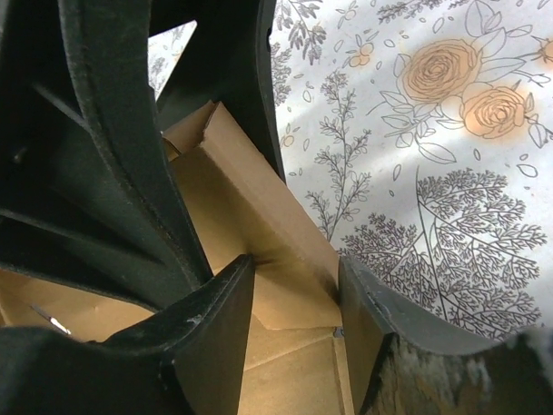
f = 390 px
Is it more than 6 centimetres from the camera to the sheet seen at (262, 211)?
Yes

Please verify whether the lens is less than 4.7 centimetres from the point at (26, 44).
No

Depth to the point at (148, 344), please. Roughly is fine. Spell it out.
Seven centimetres

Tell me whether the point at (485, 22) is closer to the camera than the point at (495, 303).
No

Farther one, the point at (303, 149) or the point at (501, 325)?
The point at (303, 149)

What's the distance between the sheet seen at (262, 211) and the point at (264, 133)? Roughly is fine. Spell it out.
Four centimetres

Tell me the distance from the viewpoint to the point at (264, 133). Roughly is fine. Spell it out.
Seventeen centimetres

